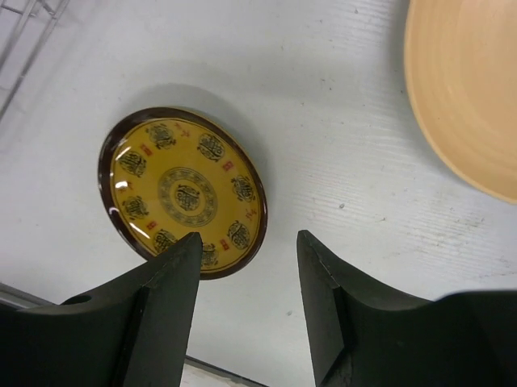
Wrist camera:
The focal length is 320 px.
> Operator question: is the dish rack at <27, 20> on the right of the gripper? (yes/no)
no
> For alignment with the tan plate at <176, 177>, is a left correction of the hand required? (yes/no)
yes
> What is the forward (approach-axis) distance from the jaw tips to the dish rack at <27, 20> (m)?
0.183
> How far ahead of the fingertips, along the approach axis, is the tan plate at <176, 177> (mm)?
99
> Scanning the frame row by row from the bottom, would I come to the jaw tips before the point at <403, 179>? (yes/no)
yes
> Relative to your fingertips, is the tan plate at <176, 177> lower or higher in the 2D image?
higher
